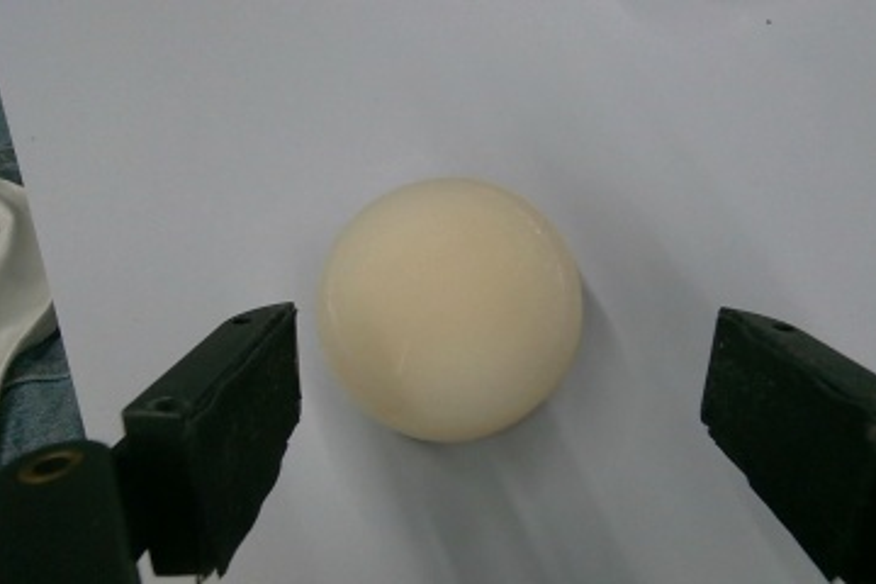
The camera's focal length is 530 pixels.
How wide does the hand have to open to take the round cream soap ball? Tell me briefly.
2.4 in or so.
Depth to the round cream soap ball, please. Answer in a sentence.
The round cream soap ball sits about 4.6 in away.
